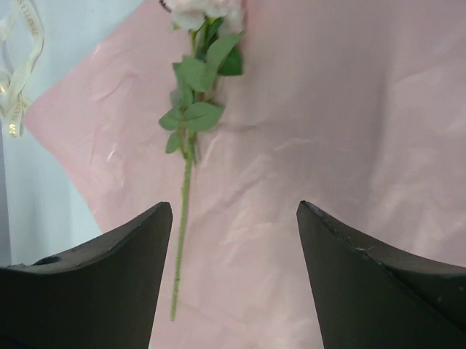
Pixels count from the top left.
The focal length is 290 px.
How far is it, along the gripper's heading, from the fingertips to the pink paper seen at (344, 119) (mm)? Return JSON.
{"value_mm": 109}
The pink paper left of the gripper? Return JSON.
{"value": false}
